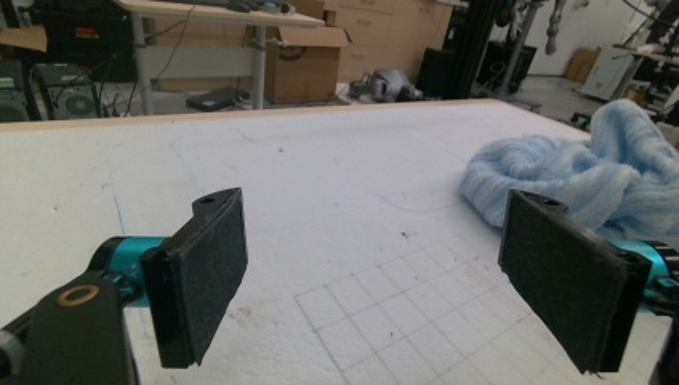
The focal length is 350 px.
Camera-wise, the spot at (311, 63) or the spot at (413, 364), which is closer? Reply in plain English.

Between the spot at (311, 63) and the spot at (413, 364), the lens is nearest to the spot at (413, 364).

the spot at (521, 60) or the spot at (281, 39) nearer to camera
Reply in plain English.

In the comparison between the spot at (521, 60) and the spot at (281, 39), the closer to the camera is the spot at (281, 39).

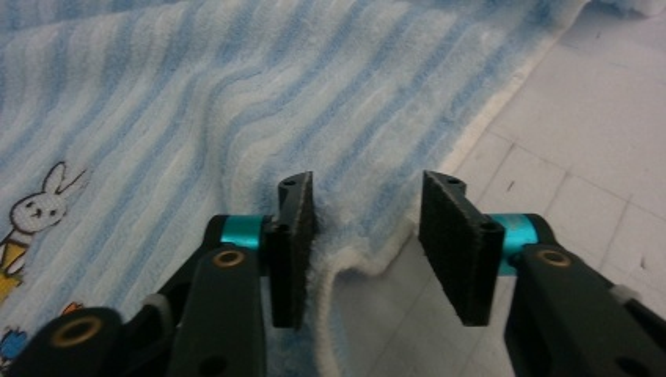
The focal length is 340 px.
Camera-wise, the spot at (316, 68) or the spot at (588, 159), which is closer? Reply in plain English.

Between the spot at (316, 68) and the spot at (588, 159), the lens is nearest to the spot at (588, 159).

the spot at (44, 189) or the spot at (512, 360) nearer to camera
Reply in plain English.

In the comparison between the spot at (44, 189) and the spot at (512, 360), the closer to the camera is the spot at (512, 360).

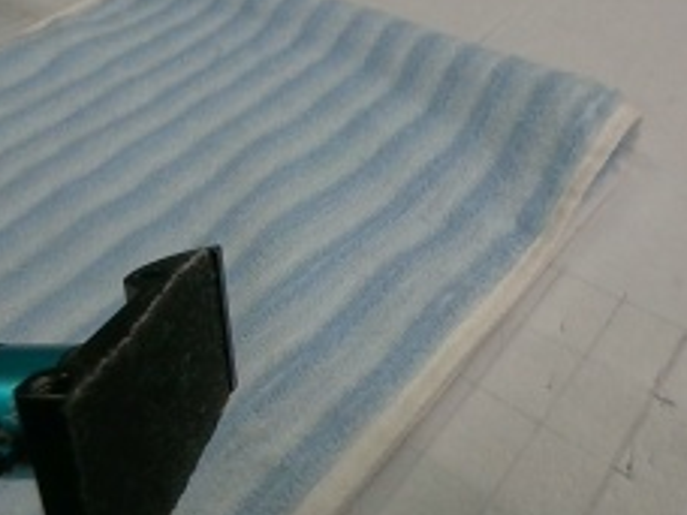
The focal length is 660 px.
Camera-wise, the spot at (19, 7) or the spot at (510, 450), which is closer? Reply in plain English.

Between the spot at (19, 7) and the spot at (510, 450), the lens is nearest to the spot at (510, 450).

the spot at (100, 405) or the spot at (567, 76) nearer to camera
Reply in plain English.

In the comparison between the spot at (100, 405) and the spot at (567, 76), the closer to the camera is the spot at (100, 405).

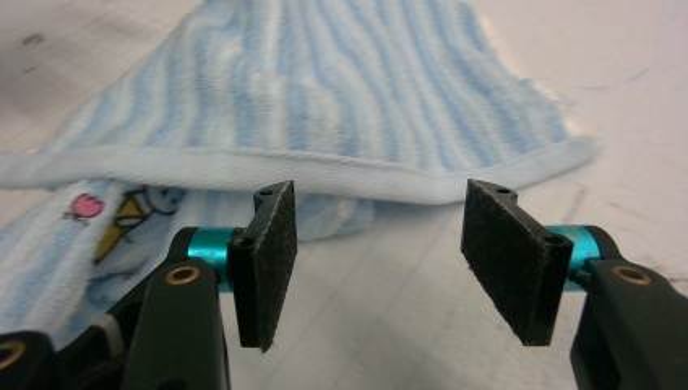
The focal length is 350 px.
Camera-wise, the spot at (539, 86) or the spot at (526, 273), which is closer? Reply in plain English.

Between the spot at (539, 86) and the spot at (526, 273), the lens is nearest to the spot at (526, 273).

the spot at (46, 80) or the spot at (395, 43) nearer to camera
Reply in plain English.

In the comparison between the spot at (46, 80) and the spot at (395, 43), the closer to the camera is the spot at (395, 43).

